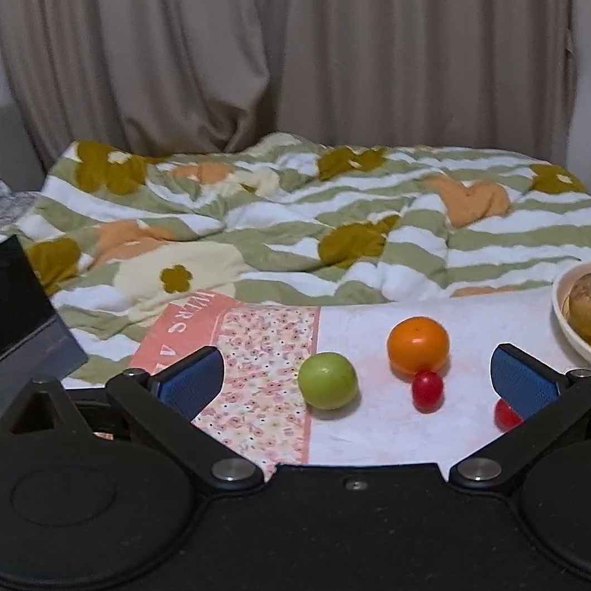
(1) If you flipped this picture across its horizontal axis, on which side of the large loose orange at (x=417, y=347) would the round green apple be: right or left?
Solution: Left.
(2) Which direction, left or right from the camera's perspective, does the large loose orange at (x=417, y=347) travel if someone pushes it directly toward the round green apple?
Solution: Left.
